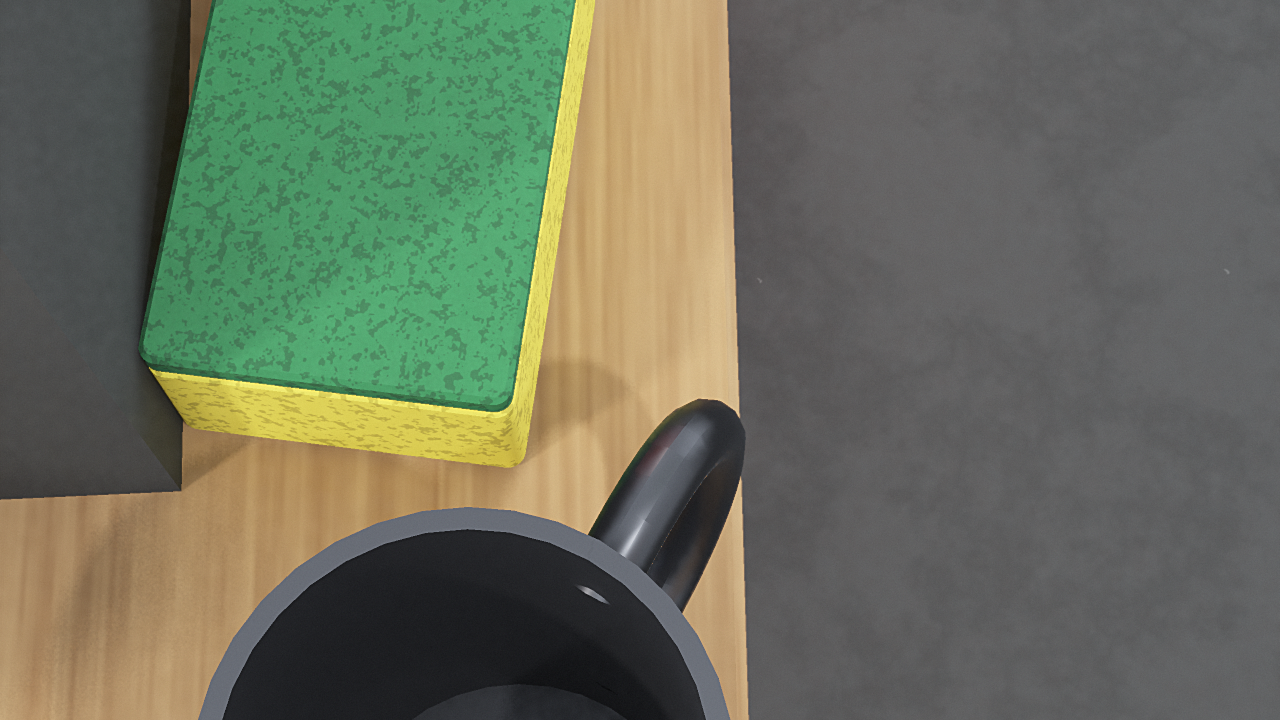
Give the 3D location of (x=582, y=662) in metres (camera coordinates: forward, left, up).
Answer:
(0.377, 0.009, -0.048)

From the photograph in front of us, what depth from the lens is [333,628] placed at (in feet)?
1.075

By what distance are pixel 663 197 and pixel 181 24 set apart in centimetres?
9.7

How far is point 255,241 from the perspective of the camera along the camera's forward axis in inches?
15.58

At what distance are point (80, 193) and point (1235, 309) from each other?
997 millimetres

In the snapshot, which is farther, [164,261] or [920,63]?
[920,63]

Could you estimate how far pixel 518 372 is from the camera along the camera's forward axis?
15.58 inches

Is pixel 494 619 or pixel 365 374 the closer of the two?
pixel 494 619

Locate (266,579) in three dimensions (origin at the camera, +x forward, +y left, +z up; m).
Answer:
(0.418, 0.066, -0.039)

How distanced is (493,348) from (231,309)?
0.044 m

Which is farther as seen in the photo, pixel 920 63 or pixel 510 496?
pixel 920 63

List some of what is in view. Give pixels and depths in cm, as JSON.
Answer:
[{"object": "mug", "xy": [505, 606], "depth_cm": 34.9}]

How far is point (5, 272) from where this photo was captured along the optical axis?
0.318 m

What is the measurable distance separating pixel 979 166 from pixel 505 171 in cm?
92.4

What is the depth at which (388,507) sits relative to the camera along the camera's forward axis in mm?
422

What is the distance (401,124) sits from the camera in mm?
402

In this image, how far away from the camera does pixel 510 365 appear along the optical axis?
38.8 cm

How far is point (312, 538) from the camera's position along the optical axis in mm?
420
